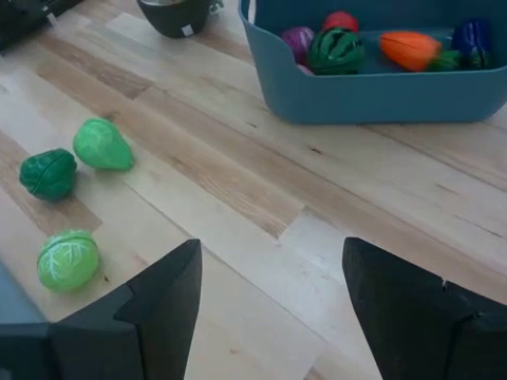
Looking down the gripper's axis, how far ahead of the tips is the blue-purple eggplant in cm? about 30.7 cm
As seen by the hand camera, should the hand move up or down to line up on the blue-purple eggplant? up
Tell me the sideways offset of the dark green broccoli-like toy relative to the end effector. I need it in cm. left: 19.9 cm
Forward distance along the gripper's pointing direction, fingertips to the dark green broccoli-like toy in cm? about 22.3 cm
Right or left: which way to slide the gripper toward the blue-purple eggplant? right
